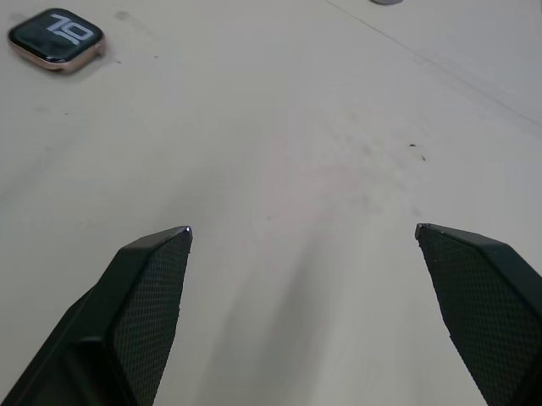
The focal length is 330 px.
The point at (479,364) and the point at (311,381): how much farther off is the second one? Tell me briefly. Around 2.5 inches, I think.
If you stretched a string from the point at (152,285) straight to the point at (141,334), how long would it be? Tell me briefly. It's about 0.4 inches.
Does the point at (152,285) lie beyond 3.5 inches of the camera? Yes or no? no
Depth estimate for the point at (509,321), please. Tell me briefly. I'd say 2.5 inches.
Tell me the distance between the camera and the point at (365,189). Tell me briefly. Estimated at 7.8 inches.
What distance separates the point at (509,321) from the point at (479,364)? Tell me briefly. Approximately 0.6 inches.
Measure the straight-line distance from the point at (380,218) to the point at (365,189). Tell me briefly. I get 0.8 inches.
